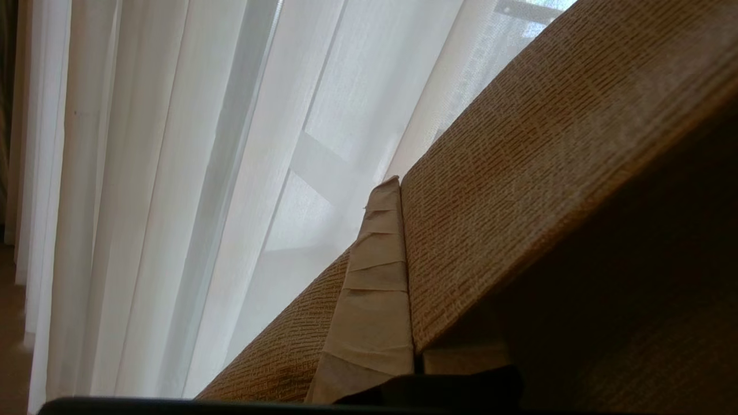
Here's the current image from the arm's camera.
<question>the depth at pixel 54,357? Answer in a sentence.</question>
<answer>In this image, the depth of pixel 54,357 is roughly 32.0 inches.</answer>
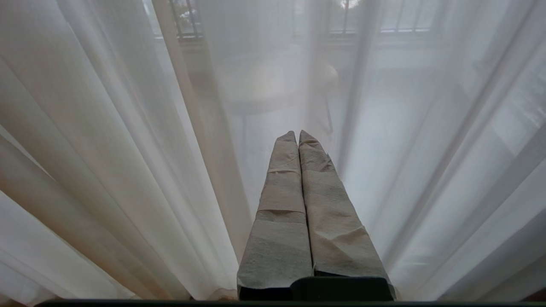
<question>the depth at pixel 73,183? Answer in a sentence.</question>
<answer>In this image, the depth of pixel 73,183 is roughly 18.8 inches.</answer>
